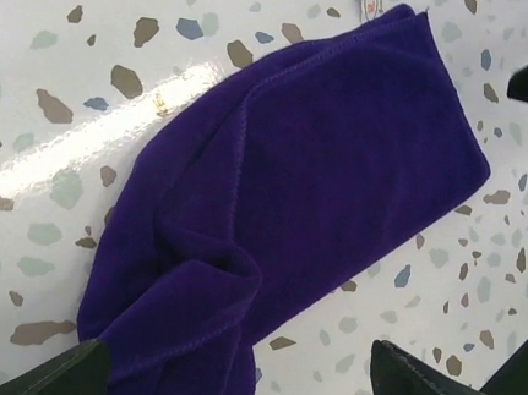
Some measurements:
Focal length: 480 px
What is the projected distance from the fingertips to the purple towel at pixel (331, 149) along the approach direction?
Around 17.9 centimetres forward.

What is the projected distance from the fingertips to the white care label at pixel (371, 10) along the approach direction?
Around 26.6 centimetres forward.

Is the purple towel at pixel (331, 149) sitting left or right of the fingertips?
From what I can see, right.

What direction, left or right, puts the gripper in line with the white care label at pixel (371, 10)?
Right, as far as I can tell.

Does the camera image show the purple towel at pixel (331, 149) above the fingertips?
Yes.

